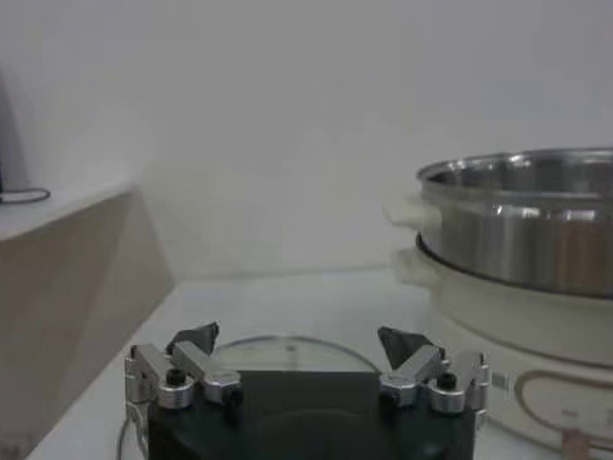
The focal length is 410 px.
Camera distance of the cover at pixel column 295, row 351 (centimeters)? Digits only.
55
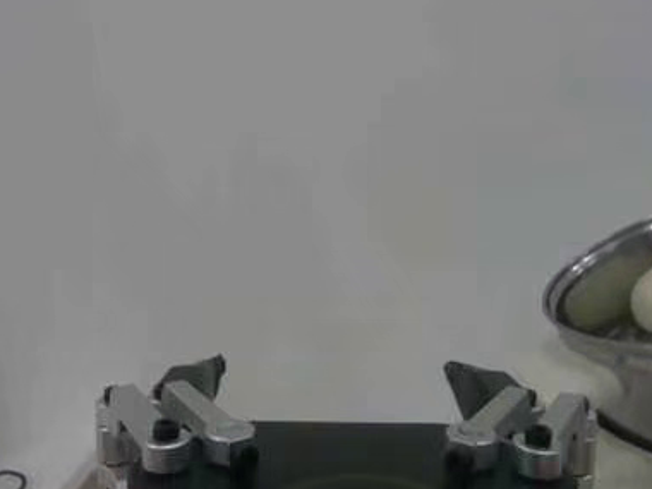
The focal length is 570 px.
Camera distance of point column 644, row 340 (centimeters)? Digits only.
48
